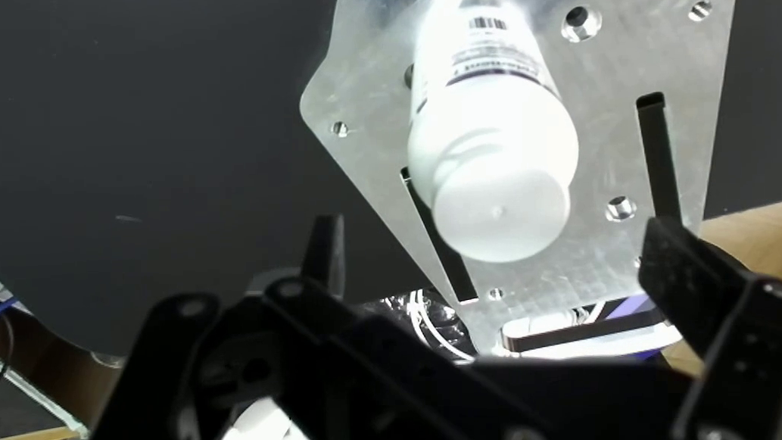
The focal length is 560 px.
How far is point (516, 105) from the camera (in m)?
0.16
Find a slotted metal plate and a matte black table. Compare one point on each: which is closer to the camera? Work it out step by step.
Slotted metal plate: at (685, 48), depth ≈ 23.2 cm
Matte black table: at (131, 86), depth ≈ 27.9 cm
Depths: 23.2 < 27.9
Answer: slotted metal plate
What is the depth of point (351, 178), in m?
0.29
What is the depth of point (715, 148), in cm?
27.5
